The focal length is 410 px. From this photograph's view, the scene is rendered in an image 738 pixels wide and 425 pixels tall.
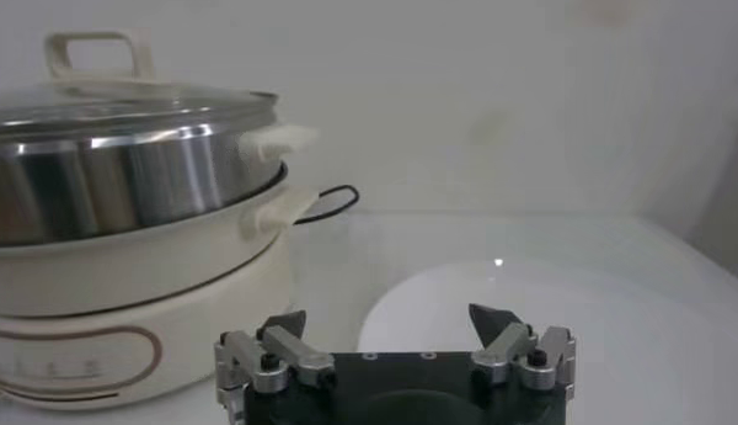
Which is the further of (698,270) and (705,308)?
(698,270)

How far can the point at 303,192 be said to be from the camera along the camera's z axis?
40.4 centimetres

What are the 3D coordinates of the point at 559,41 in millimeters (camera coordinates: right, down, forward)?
(284, -256, 607)

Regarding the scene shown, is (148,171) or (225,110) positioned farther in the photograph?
(225,110)

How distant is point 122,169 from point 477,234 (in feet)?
1.611

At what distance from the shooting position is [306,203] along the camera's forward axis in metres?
0.381

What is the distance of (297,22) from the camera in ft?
2.073

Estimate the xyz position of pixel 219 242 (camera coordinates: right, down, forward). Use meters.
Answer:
(-0.122, 0.024, 0.331)

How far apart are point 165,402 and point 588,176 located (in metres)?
0.670

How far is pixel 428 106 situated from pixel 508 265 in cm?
30.0

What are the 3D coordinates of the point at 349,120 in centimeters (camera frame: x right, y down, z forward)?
(-3.2, -15.2, 67.7)

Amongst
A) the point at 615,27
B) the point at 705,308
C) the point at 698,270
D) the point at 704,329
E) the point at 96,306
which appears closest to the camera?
the point at 96,306

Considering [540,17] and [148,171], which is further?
[540,17]

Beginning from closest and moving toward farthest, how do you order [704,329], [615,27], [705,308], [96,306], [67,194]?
[67,194], [96,306], [704,329], [705,308], [615,27]

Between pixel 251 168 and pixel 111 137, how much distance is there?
10.4 cm

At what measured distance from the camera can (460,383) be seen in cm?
14.4

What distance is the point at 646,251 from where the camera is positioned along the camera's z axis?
0.563 meters

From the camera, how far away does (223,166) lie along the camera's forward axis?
319mm

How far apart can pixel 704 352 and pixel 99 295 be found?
50.0 centimetres

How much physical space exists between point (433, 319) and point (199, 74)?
21.66 inches

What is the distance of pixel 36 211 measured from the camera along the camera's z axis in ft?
0.914

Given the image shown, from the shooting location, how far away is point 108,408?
1.068 feet

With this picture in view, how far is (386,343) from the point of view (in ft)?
1.197
